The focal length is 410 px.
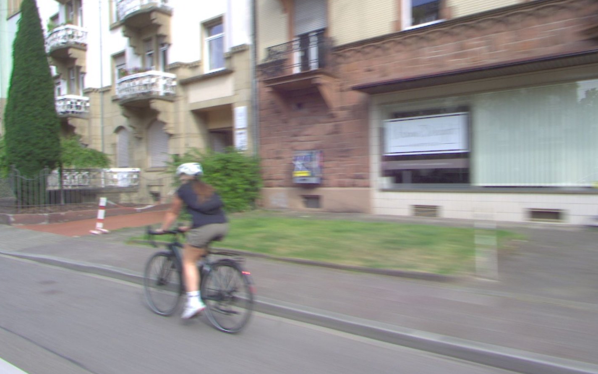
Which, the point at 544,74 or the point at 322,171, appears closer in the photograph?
the point at 544,74

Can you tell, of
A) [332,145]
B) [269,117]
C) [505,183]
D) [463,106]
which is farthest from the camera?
[269,117]

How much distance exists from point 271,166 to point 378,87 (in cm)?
537

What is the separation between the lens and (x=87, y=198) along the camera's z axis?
1916cm

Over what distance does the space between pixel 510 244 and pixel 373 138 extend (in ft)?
18.8

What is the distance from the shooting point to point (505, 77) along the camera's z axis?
954cm

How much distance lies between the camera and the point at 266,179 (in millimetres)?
15021

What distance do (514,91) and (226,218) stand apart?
27.2 ft

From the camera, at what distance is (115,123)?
22.2 m

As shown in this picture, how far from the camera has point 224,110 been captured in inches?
686

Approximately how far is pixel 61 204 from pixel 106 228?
5.83 metres

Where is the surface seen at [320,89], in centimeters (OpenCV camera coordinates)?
(72, -305, 1332)

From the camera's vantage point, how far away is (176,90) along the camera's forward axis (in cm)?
1790

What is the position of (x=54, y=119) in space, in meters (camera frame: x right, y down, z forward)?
(-8.47, -2.28, 15.27)

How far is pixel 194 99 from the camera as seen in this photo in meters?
17.3

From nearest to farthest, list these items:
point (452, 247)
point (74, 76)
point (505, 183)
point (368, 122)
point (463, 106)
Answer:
point (452, 247) → point (505, 183) → point (463, 106) → point (368, 122) → point (74, 76)

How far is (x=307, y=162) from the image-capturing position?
13280 mm

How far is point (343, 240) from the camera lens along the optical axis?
745 cm

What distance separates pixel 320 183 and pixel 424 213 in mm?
3677

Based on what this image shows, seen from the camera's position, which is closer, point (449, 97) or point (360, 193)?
point (449, 97)

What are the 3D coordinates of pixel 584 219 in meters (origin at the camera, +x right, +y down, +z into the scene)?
(6.32, 0.69, 8.56)

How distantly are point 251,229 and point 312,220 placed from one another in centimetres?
210

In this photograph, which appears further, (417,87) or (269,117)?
(269,117)
